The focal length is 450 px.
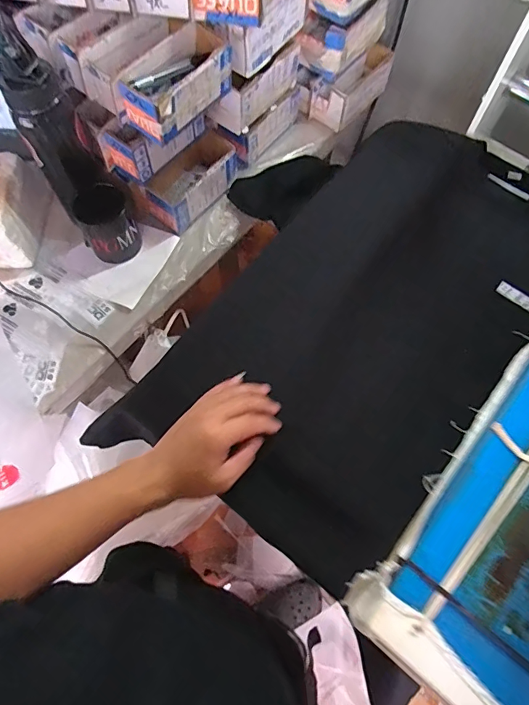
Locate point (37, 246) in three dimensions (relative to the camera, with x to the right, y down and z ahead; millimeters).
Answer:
(-373, -173, 743)

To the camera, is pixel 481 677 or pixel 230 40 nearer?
pixel 481 677

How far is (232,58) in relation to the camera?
63.2 centimetres

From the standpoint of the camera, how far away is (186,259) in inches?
29.12

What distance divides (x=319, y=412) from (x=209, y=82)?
47.3 cm

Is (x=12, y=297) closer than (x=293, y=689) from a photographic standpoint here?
No

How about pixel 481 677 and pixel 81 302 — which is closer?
pixel 481 677

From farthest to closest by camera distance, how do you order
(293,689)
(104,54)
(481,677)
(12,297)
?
(12,297) > (104,54) > (293,689) > (481,677)

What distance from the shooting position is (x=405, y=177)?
24.83 inches

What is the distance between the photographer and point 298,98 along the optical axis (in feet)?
2.715

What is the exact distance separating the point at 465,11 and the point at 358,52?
0.203 meters

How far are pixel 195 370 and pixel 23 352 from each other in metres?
0.283

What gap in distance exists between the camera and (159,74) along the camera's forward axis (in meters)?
0.607

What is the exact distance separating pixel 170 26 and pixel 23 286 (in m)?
0.445

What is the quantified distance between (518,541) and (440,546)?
0.063 metres

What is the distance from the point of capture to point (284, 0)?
65.6 centimetres

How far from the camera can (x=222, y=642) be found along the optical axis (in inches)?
18.64

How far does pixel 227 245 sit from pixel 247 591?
3.005 ft

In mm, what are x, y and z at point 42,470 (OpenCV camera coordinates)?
(-337, 179, 687)

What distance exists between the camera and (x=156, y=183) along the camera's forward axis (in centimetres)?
75.0

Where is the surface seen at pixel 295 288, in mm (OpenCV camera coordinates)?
(41, -84, 598)

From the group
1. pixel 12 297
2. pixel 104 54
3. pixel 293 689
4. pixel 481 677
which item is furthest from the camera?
pixel 12 297

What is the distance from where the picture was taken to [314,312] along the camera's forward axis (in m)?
0.607
